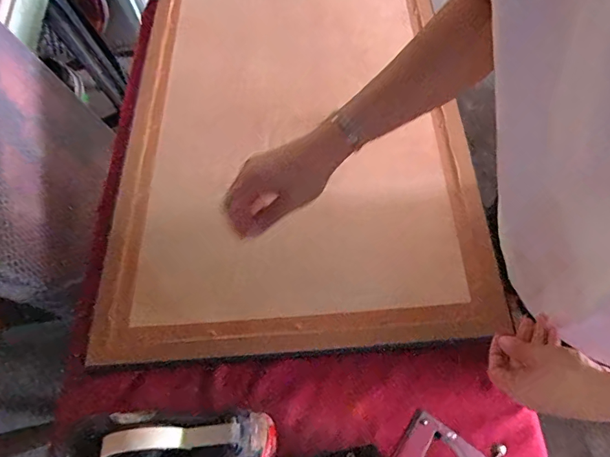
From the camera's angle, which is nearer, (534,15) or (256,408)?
(534,15)

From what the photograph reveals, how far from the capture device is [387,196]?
69.3 centimetres

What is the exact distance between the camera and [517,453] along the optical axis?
503 mm

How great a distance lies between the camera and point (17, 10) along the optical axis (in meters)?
1.102

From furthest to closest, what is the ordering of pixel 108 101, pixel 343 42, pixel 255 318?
pixel 108 101 > pixel 343 42 > pixel 255 318

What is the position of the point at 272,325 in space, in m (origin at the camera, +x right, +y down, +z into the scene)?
(-0.041, 0.130, 0.593)

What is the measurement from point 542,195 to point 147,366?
20.32 inches

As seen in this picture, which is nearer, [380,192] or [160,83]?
[380,192]

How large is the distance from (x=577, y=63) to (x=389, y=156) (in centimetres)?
40.9

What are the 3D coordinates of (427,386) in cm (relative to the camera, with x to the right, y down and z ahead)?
(16.1, 20.6, 55.7)

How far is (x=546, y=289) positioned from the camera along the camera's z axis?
46.2cm

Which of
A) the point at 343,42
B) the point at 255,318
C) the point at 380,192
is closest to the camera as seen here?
the point at 255,318

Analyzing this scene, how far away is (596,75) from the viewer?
0.279 meters

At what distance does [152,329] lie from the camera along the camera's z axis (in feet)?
1.992

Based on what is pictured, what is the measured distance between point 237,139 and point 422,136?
0.318 metres

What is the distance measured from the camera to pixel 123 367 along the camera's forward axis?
1.946 feet

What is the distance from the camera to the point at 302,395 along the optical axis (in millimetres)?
560

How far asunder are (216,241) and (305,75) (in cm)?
39.0

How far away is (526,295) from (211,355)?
1.412 ft

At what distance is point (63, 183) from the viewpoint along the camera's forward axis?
928 millimetres

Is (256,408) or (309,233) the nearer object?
(256,408)

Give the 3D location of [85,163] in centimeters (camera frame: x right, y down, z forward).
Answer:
(-44.5, -13.3, 95.9)
